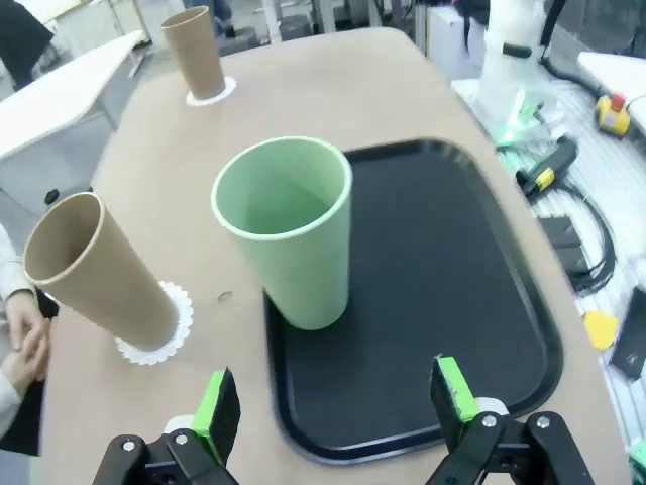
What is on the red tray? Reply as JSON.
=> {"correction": "the tray is black, not red", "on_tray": "green cup"}
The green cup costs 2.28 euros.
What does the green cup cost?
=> The green cup costs 2.28 euros.
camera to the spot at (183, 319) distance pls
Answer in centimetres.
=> 35.3 centimetres
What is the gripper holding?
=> Nothing
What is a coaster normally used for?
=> It protects a surface from the moisture, heat or marks left by a drink.
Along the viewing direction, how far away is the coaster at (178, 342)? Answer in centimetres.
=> 33.9 centimetres
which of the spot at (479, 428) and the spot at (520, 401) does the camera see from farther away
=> the spot at (520, 401)
